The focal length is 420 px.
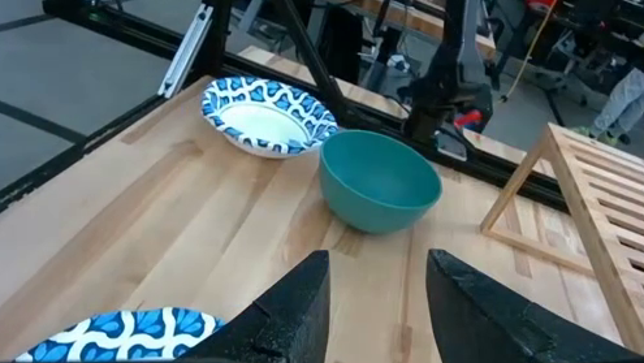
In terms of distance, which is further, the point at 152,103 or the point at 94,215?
the point at 152,103

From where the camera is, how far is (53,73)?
2.291 m

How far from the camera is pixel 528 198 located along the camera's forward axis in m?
0.684

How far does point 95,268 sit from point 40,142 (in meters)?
1.762

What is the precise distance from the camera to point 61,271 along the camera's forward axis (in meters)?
0.359

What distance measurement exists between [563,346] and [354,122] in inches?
25.94

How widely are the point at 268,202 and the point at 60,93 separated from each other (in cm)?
210.7

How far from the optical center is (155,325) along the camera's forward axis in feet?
0.980

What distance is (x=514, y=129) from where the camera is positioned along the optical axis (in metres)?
3.460

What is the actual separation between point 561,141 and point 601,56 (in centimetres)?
492.1

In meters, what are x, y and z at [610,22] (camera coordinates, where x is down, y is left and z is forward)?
(-1.618, -2.943, 4.170)

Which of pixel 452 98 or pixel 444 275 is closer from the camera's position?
pixel 444 275

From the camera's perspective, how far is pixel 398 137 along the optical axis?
69.7 centimetres

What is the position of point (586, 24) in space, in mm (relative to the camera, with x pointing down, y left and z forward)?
(-1629, -2734, 4256)

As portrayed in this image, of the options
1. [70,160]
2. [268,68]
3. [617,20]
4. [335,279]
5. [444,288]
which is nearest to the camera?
[444,288]

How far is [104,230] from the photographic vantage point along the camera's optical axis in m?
0.405

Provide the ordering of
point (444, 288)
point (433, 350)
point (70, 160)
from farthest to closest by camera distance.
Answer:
point (70, 160) > point (433, 350) > point (444, 288)

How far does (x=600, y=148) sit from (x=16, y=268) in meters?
0.591

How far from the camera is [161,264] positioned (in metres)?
0.390

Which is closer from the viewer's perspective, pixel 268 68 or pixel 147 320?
pixel 147 320

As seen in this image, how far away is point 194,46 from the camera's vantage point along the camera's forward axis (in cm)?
65.7

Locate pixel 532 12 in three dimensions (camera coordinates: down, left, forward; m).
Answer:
(-1.768, -2.208, 4.355)

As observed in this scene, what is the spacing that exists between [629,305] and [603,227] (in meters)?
0.084
